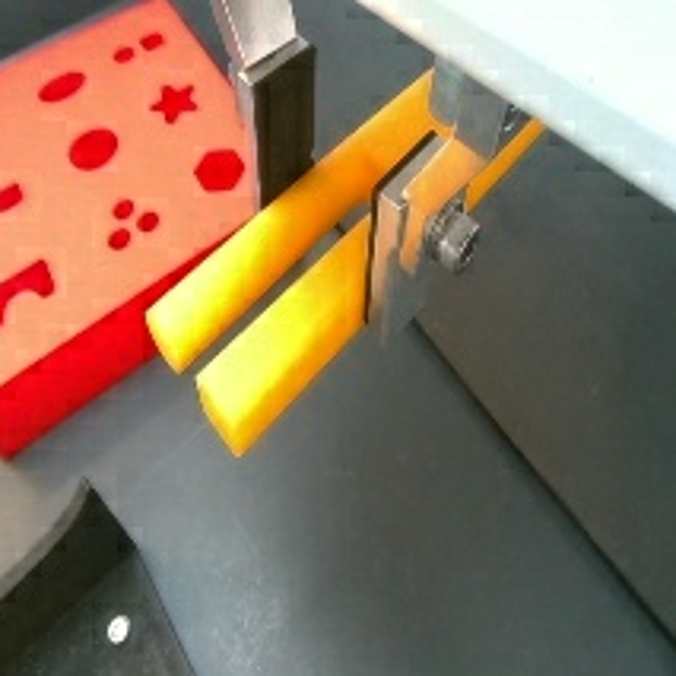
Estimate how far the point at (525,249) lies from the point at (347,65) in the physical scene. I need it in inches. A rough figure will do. 7 inches
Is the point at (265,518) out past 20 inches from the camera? No
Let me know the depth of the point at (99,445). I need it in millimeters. 305 millimeters
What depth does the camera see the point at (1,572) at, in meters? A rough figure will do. 0.27 meters
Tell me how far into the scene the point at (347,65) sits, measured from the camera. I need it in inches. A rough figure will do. 15 inches
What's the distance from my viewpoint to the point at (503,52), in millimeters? 62 millimeters
